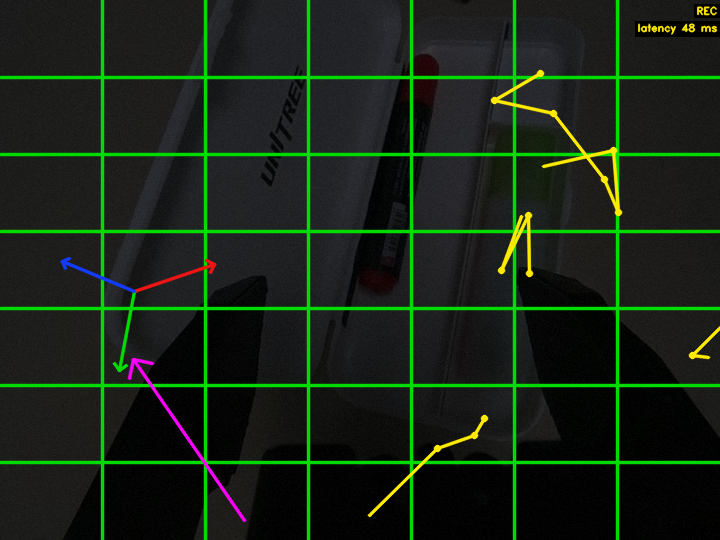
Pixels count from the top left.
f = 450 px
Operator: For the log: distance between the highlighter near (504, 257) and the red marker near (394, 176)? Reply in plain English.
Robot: Just about 6.1 centimeters.
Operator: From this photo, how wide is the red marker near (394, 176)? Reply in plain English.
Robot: Just about 1.5 centimeters.
